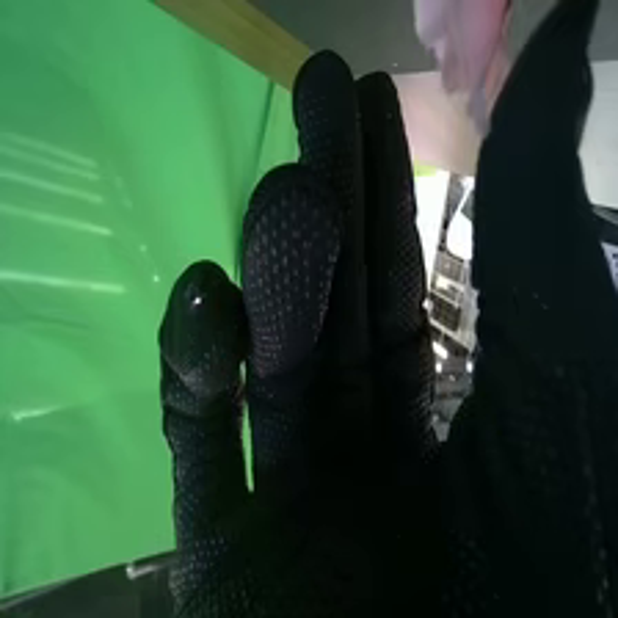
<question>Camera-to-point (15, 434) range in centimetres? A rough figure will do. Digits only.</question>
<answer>97</answer>
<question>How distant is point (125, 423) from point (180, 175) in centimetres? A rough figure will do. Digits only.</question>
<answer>55</answer>
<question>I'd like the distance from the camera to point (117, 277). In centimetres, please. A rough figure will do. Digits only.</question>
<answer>100</answer>
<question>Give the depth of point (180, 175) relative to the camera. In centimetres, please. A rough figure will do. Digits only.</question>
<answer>104</answer>
